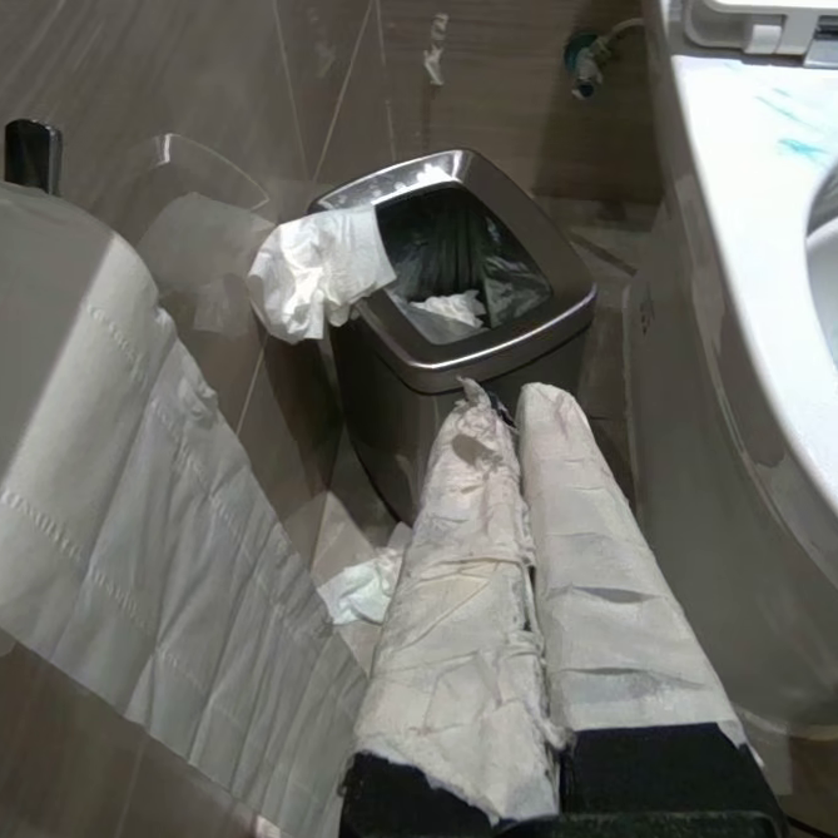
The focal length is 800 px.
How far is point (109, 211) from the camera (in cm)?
36.7
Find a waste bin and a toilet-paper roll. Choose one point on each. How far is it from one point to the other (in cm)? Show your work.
Waste bin: pixel (479, 252), depth: about 73.0 cm
Toilet-paper roll: pixel (6, 474), depth: about 17.7 cm
Offset in the image plane: about 23.8 cm
Depth offset = 73.0 - 17.7 = 55.3 cm
Straight-line distance = sqrt(offset in the image plane^2 + depth offset^2) = sqrt(23.8^2 + 55.3^2) = 60.2 cm
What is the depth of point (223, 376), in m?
0.545
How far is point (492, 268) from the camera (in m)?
0.718
